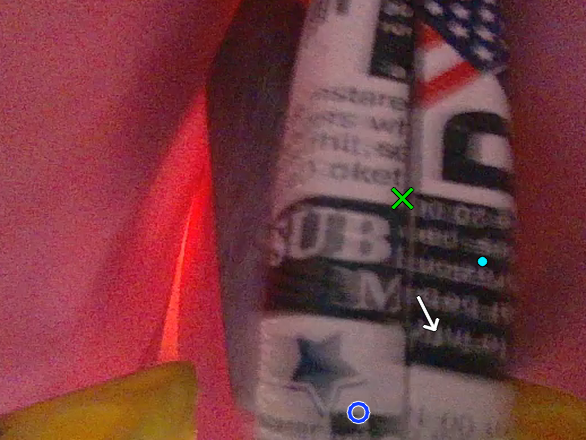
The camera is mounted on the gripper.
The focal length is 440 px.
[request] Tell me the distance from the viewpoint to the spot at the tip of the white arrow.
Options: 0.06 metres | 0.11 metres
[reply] 0.06 metres
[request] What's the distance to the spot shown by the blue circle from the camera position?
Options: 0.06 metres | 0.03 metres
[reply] 0.06 metres
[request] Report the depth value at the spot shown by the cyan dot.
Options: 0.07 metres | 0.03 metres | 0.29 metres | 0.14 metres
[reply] 0.07 metres
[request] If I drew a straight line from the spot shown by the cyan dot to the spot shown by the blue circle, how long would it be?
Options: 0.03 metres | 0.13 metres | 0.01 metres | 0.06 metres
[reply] 0.03 metres
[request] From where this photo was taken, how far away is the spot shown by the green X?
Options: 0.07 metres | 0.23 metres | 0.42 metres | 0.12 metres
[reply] 0.07 metres
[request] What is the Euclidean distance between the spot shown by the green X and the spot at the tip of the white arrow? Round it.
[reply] 0.02 metres.
